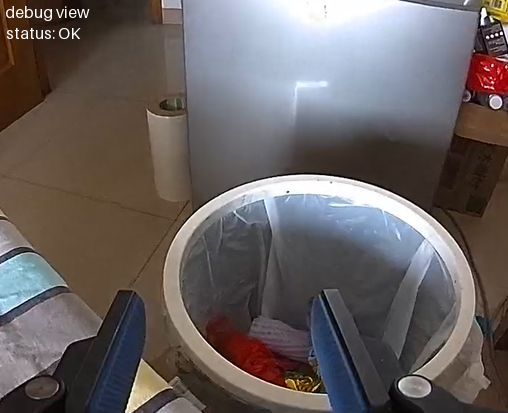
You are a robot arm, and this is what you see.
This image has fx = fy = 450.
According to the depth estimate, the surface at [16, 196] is 113.5 centimetres from the camera.
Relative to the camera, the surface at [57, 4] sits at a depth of 252.9 centimetres.
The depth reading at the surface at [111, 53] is 207.3 centimetres.
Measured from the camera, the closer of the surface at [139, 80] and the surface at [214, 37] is the surface at [214, 37].
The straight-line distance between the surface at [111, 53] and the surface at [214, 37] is 159.2 centimetres.
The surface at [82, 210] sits 110.3 centimetres from the camera.
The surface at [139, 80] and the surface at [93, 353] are 185.2 centimetres apart.
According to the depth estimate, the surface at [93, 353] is 8.8 centimetres from the camera.
